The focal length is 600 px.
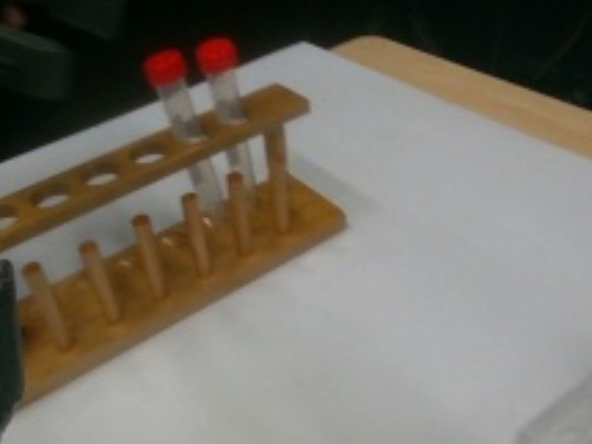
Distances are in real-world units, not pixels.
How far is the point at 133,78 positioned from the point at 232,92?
0.960 metres

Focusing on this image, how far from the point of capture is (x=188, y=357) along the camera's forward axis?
33.1cm

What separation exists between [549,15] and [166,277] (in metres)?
1.370

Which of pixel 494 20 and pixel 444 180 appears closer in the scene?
pixel 444 180

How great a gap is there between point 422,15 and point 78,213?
1441 mm

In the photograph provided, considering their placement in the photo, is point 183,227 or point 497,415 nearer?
point 497,415

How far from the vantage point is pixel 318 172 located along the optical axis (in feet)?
1.538

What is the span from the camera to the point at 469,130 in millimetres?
497

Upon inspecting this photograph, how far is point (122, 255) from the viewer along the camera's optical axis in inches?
14.89

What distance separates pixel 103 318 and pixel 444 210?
9.30 inches

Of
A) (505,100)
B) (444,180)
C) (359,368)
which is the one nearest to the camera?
(359,368)

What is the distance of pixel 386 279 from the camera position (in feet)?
1.215

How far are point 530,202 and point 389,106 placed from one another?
0.549ft

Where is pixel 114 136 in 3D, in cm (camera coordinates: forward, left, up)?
(54.0, 16.7, 7.8)

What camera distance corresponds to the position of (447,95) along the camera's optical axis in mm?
590

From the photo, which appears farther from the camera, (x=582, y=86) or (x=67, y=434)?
(x=582, y=86)

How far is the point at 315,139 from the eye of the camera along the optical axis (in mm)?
505

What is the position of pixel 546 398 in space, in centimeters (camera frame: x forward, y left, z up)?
(29.8, -12.2, -8.6)

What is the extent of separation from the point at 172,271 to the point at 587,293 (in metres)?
0.243

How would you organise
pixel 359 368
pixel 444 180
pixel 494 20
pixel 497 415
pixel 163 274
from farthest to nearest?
pixel 494 20
pixel 444 180
pixel 163 274
pixel 359 368
pixel 497 415

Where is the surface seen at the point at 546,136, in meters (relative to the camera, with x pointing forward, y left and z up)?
(0.520, -0.208, 0.071)

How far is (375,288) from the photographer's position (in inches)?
14.37

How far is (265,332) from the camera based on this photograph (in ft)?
1.121
